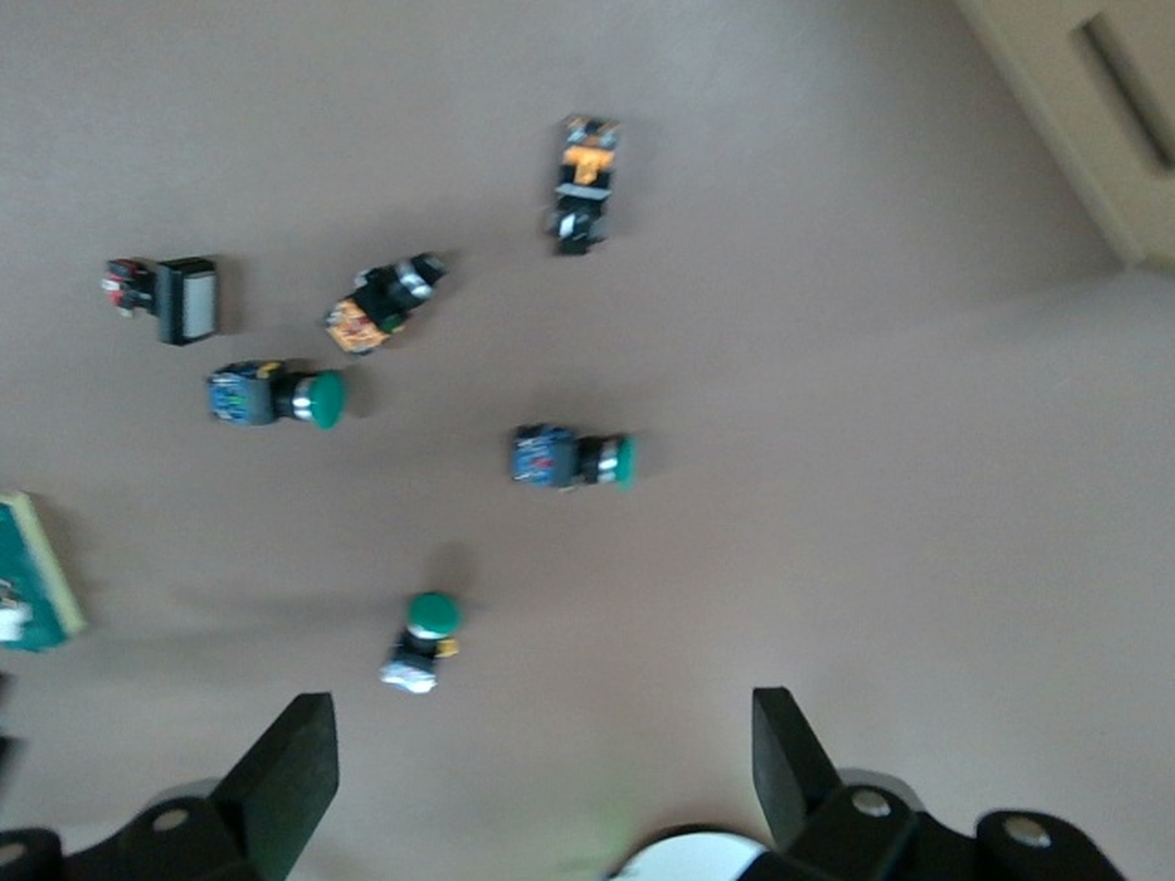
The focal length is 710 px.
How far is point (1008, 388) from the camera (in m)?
0.473
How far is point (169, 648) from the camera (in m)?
0.571
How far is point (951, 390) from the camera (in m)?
0.474
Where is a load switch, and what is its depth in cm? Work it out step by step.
Pixel: (30, 575)
Endpoints: (43, 525), (43, 650)
Span in pixels = 650 - 525 = 125 px
True span ≈ 9.6 cm
Distance = focal length * true span / span in pixels = 710 * 9.6 / 125 = 54.5 cm
